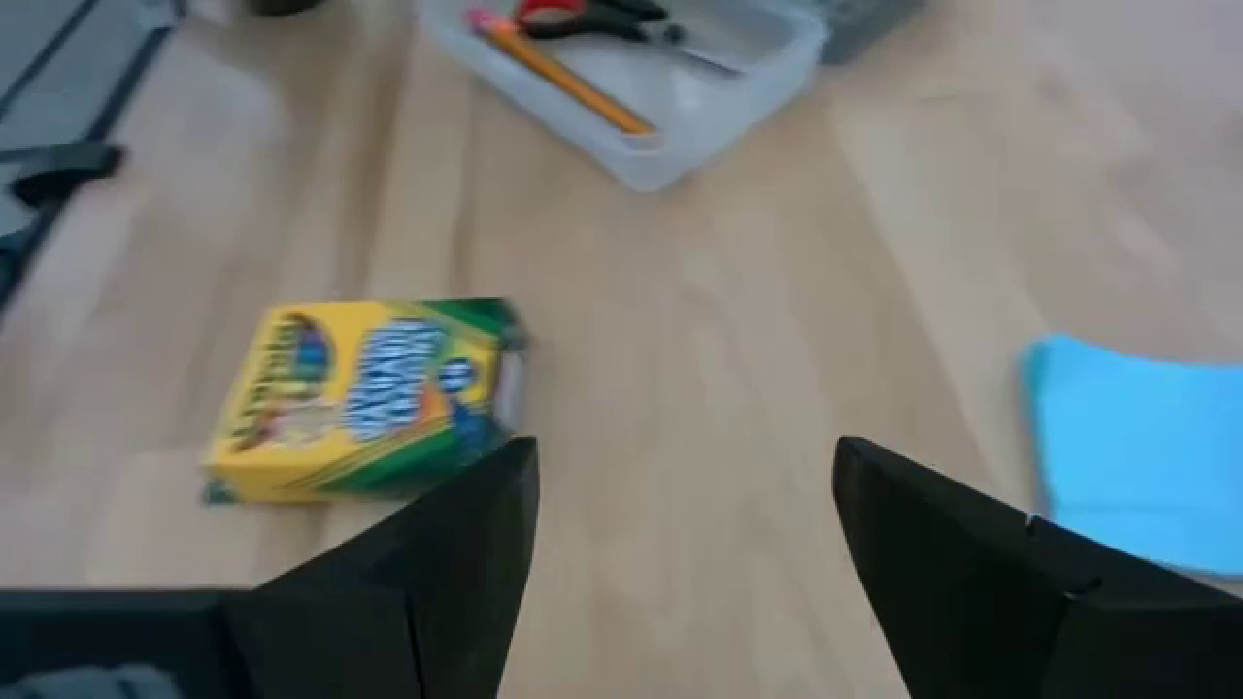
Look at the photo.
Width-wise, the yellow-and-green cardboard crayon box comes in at 10 centimetres.
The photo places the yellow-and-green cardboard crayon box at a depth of 22 centimetres.
